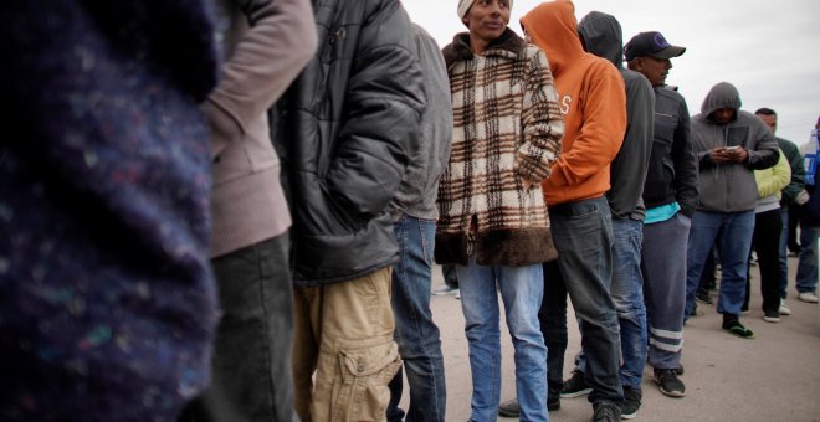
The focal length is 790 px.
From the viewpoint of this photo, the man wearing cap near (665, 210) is 3.70 m away.
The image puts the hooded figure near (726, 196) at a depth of 4.78 m.
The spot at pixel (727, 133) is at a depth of 4.83 m.
